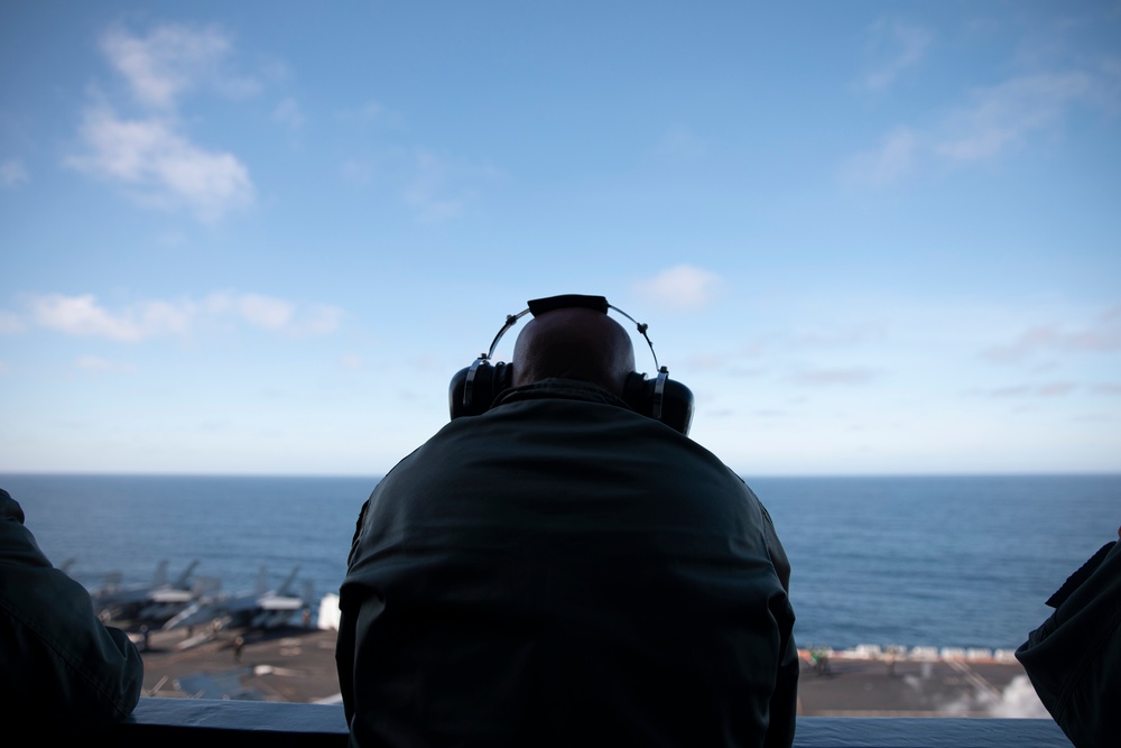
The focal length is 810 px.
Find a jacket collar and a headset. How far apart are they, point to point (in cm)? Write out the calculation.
Jacket collar: pixel (559, 393), depth ≈ 79.0 cm
Headset: pixel (636, 386), depth ≈ 96.2 cm
Gap in the image plane ≈ 9.0 cm
Depth gap = 96.2 − 79.0 = 17.2 cm
Straight-line distance = √(gap in the image plane² + depth gap²) = √(9.0² + 17.2²) = 19.4 cm
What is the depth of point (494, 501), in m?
0.680
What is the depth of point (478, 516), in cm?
67.5
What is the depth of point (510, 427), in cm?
74.6
